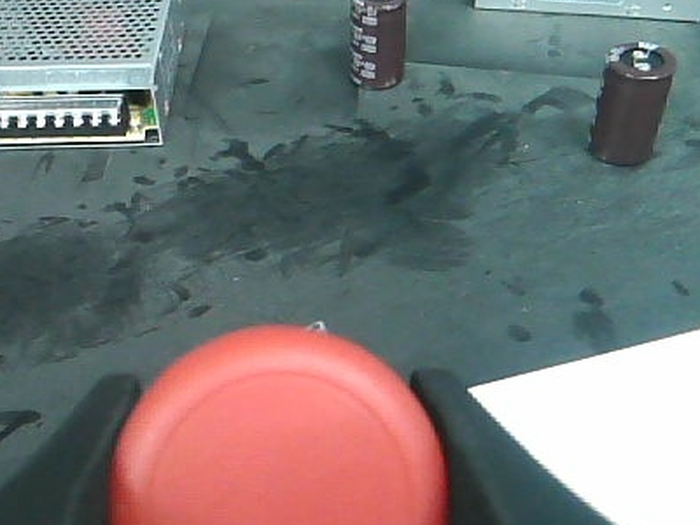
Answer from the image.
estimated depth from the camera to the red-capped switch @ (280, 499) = 93 mm
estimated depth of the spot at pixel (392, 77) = 472 mm
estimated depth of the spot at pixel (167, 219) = 400 mm
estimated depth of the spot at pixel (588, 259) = 382 mm
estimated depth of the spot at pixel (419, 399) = 110 mm
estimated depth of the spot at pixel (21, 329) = 353 mm
